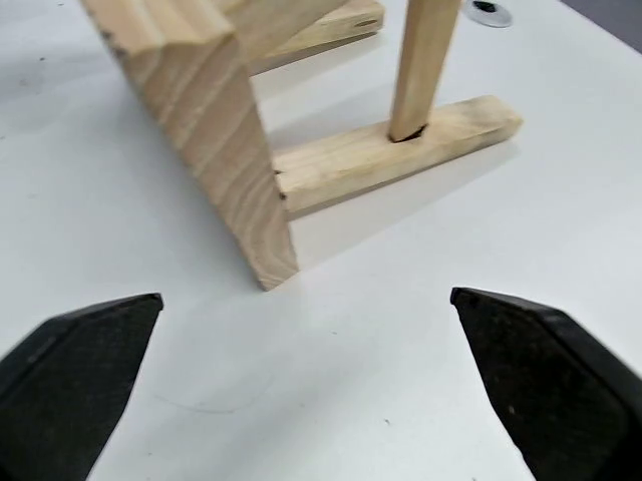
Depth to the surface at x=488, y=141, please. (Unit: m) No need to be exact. About 0.23 m.
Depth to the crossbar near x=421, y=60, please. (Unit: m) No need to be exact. About 0.17 m.
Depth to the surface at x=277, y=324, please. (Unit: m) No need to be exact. About 0.17 m.
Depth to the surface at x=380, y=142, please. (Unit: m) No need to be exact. About 0.20 m.
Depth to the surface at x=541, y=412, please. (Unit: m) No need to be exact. About 0.06 m.
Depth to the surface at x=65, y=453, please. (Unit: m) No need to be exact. About 0.06 m.
